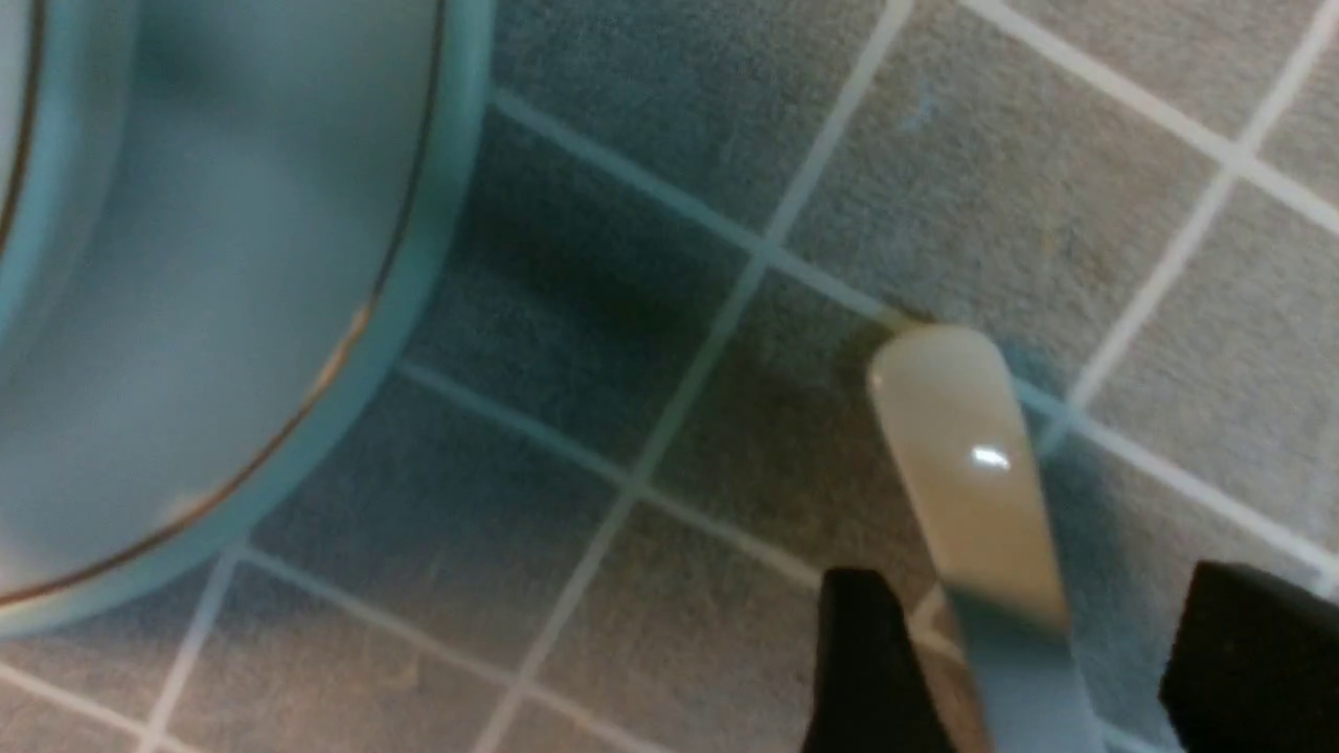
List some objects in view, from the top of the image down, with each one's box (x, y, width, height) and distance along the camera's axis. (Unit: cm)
light blue plate: [0, 0, 493, 636], 11.5 cm
beige plastic handle: [870, 325, 200, 309], 12.9 cm

